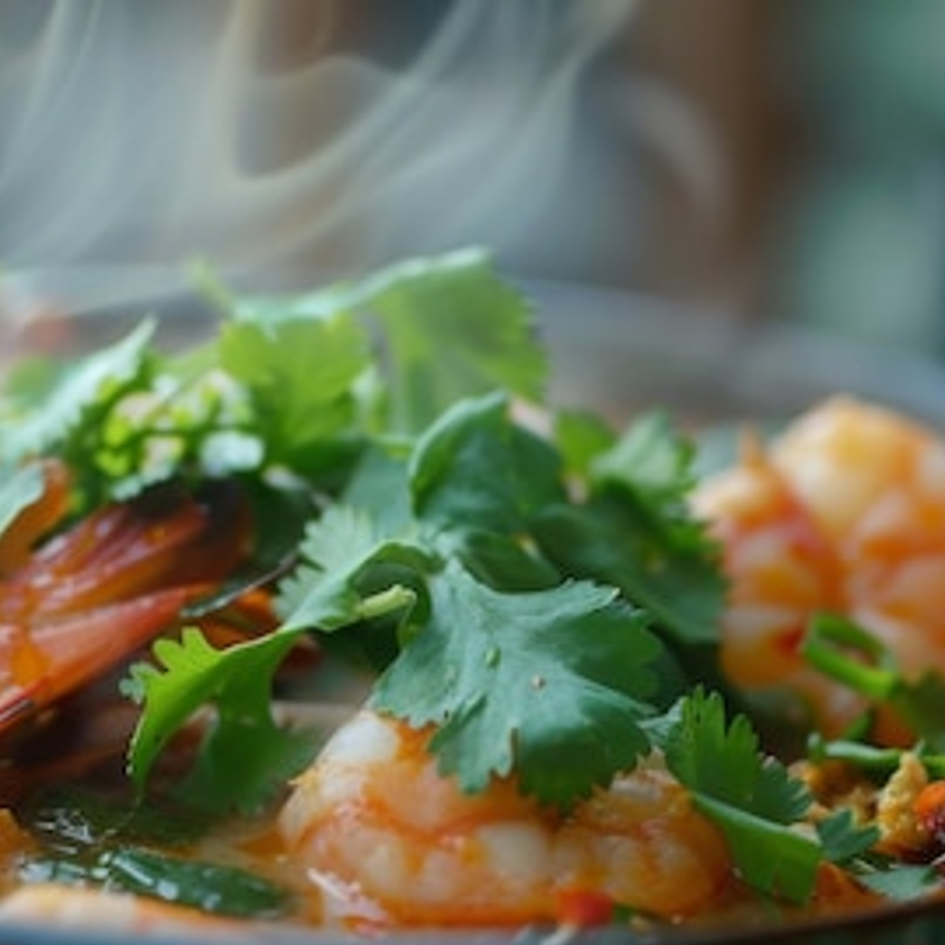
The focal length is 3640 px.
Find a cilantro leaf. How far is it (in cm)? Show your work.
Position in the image: (435, 330)
Edges: (236, 302), (547, 358)
Apparent span = sqrt((547 - 236)^2 + (358 - 302)^2) = 316 px
True span: about 3.1 cm
Depth = focal length * true span / apparent span = 3640 * 3.1 / 316 = 35.7 cm
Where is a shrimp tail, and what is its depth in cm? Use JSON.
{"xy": [29, 638], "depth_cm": 32.4}
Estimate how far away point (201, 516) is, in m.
0.34
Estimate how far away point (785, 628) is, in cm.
35.6
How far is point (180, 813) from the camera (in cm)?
32.2
